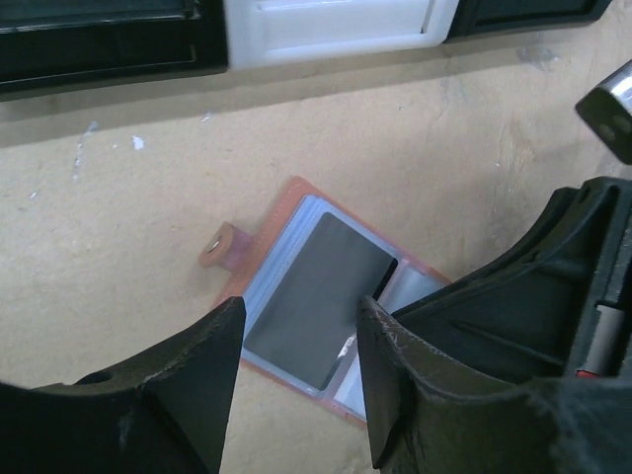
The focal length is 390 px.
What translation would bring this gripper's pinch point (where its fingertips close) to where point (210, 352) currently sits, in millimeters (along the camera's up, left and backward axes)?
(-4, 20, 51)

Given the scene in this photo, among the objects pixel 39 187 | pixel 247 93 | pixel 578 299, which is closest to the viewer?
pixel 578 299

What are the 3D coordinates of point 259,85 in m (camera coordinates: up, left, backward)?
(0.085, 0.034, -0.211)

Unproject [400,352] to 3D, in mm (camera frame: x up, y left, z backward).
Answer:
(-26, -18, -89)

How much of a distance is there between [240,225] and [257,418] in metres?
0.108

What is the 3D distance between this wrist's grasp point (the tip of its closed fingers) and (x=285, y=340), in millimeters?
65

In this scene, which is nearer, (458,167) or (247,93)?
(247,93)

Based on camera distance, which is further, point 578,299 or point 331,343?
point 331,343

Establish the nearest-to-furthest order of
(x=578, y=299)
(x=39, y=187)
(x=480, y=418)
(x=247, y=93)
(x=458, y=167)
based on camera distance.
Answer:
(x=480, y=418) < (x=578, y=299) < (x=39, y=187) < (x=247, y=93) < (x=458, y=167)

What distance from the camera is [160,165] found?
196mm

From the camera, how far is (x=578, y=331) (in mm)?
152

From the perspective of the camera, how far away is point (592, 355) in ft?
0.501

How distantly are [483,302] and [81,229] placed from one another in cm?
19.4

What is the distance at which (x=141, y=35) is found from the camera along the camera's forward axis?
15.6 centimetres

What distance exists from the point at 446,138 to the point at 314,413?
0.621ft

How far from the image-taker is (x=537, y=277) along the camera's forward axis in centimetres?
16.5

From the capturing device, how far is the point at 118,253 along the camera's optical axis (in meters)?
0.191

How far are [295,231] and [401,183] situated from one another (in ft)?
0.248

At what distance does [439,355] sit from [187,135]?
0.169m

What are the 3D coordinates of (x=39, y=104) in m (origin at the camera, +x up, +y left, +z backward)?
(0.064, 0.133, -0.179)

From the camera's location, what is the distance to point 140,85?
19.2cm

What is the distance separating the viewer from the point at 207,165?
0.203 meters

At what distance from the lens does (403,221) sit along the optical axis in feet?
0.786

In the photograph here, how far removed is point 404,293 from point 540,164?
0.471 ft

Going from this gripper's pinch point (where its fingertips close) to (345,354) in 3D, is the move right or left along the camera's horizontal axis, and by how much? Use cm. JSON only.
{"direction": "right", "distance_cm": 2.2}

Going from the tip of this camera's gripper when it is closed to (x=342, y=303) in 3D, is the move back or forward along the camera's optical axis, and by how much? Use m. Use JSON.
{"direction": "forward", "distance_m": 0.067}

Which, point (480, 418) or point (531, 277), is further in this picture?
point (531, 277)
